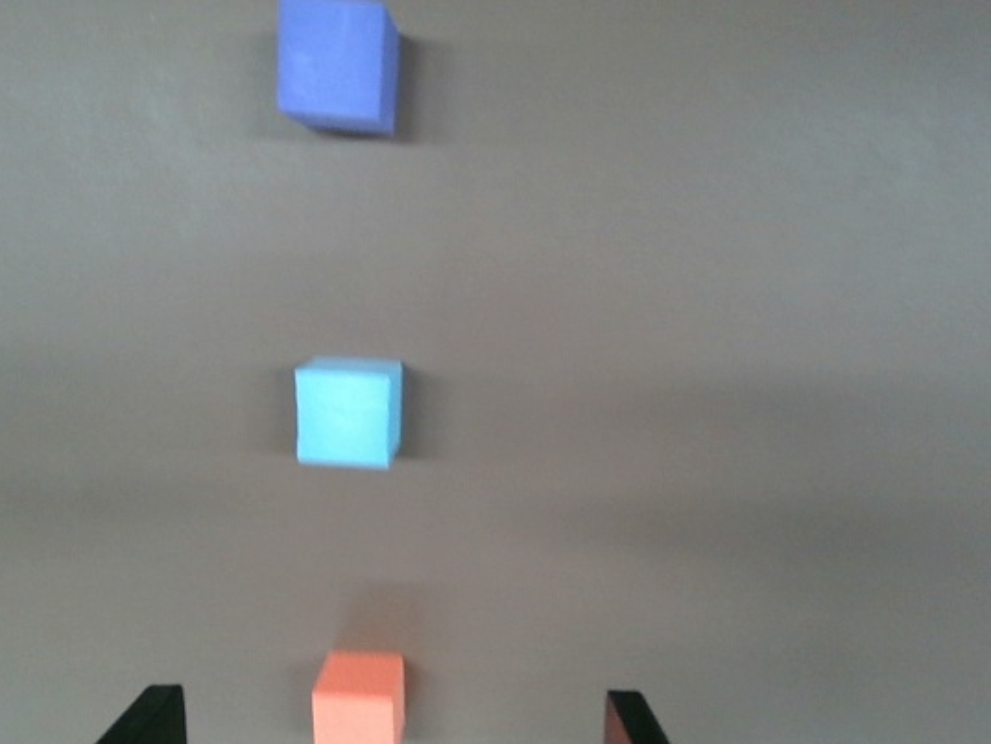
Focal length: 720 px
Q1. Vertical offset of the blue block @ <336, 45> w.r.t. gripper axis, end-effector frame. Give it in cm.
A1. I'd say 25.6 cm up.

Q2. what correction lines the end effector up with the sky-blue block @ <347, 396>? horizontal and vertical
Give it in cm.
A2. Approximately 5.1 cm left and 5.7 cm up.

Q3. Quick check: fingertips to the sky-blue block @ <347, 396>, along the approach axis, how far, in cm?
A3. 30.1 cm in the pointing direction.

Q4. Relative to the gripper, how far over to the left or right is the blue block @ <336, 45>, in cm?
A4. About 5.0 cm left, I think.

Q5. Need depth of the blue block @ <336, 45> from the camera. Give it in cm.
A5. Around 39.9 cm.

